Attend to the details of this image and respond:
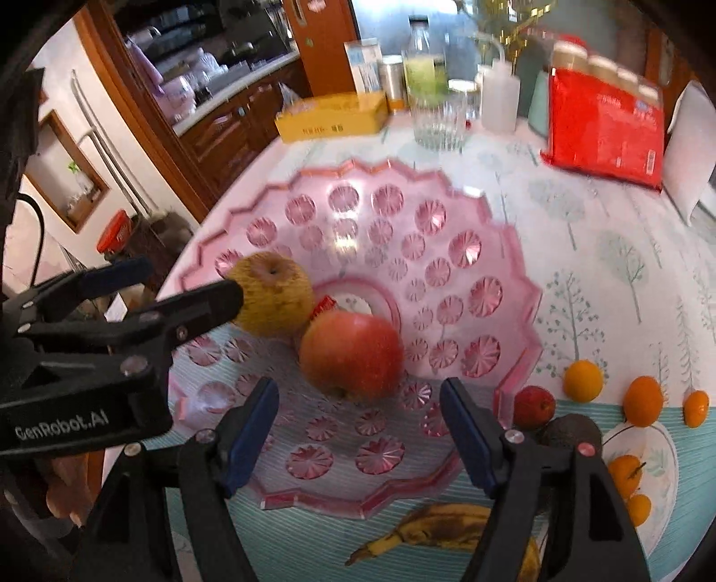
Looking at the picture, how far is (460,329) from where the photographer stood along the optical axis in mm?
182

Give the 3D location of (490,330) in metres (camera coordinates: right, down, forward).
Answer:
(0.083, 0.014, 0.159)

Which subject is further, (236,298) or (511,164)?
(511,164)

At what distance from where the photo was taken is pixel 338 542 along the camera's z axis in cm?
15.0

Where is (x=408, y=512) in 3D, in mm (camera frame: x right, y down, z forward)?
(35, 147, 155)

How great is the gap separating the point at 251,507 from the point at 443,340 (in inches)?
8.18

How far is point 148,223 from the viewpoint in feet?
3.237

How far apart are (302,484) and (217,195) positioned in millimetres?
1324

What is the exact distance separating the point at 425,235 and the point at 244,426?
7.85 inches

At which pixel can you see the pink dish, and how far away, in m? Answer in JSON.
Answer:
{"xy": [515, 251], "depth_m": 0.158}

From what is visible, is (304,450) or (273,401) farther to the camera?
(304,450)

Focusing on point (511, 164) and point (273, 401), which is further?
point (511, 164)

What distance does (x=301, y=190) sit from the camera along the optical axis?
24.8cm

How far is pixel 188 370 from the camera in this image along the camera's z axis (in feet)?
0.580

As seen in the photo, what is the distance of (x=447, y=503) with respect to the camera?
5.62 inches

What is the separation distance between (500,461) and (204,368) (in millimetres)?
204

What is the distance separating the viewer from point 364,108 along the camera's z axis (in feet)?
1.139

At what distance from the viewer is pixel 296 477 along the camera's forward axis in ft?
0.427
